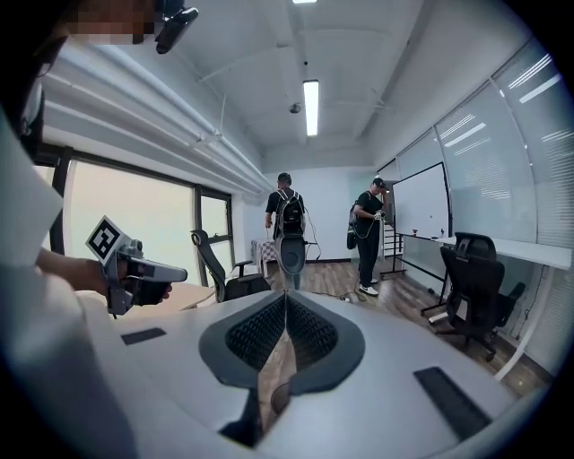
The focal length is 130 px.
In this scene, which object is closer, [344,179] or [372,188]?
[372,188]

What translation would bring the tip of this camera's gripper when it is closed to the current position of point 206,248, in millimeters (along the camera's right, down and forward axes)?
(-834, 197, 1157)

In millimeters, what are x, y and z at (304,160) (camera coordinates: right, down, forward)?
(462, -1834, 3607)

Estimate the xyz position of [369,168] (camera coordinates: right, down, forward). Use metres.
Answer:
(2.301, -1.568, 3.316)

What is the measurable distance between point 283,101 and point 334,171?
2162 mm

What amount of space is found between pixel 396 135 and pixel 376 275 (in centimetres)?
287.9

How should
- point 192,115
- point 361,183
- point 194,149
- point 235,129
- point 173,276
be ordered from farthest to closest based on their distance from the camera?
point 361,183 > point 235,129 > point 194,149 > point 192,115 > point 173,276

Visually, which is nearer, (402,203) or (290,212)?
(290,212)

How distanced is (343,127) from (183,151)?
11.882 ft

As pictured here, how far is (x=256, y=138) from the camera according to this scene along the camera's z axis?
3.202 m

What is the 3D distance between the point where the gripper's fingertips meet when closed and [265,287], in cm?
141.2

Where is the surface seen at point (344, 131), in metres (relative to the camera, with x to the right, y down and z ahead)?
(1.557, -2.568, 3.129)

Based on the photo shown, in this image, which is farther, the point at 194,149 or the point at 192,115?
the point at 194,149

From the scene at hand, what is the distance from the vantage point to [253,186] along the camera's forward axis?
10.134 ft

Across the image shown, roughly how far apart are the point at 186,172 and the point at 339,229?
11.349 feet

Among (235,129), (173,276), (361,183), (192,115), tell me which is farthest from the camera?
(361,183)

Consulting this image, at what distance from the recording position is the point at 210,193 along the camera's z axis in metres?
2.113

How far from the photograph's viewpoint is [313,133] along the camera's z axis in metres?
2.412

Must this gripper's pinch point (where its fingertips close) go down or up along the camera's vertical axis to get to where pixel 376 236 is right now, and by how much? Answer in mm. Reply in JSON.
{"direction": "down", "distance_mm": 121}

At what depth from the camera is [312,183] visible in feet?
11.748

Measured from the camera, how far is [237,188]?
248.0cm

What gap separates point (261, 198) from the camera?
3.677 meters

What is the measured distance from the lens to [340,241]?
3499 millimetres

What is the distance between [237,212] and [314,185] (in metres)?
2.129

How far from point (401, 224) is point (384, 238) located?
1.487 meters

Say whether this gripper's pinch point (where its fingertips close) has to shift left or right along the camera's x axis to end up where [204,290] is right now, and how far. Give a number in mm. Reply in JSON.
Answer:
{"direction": "left", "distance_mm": 506}

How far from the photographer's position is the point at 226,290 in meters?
1.168
